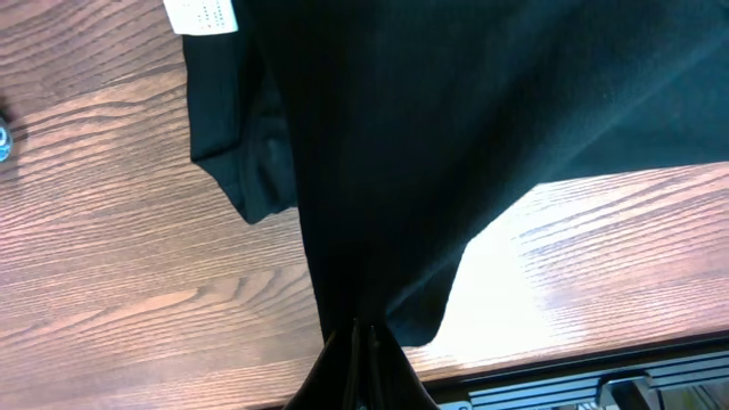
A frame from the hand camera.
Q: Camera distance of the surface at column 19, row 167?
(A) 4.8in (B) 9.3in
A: B
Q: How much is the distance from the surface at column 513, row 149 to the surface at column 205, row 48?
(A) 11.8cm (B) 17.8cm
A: B
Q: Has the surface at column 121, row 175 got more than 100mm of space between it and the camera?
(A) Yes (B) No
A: A
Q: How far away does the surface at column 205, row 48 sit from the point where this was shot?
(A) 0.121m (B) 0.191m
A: B
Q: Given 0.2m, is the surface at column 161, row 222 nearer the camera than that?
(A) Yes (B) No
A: B
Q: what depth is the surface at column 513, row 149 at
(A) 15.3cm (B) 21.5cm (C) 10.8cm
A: B
